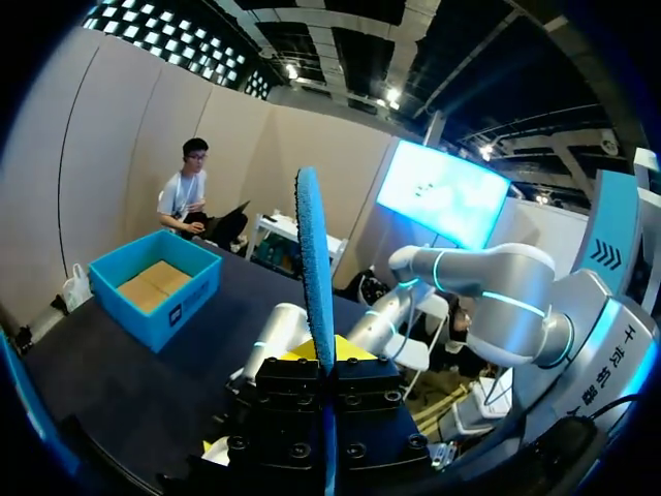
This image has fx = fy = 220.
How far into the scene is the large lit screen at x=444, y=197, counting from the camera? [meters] 1.52 m
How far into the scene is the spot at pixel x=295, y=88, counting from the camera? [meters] 5.51 m
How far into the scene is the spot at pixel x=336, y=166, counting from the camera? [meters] 2.16 m
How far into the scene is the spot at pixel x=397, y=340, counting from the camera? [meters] 1.44 m
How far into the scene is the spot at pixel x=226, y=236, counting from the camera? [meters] 1.54 m
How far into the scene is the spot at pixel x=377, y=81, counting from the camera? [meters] 4.20 m
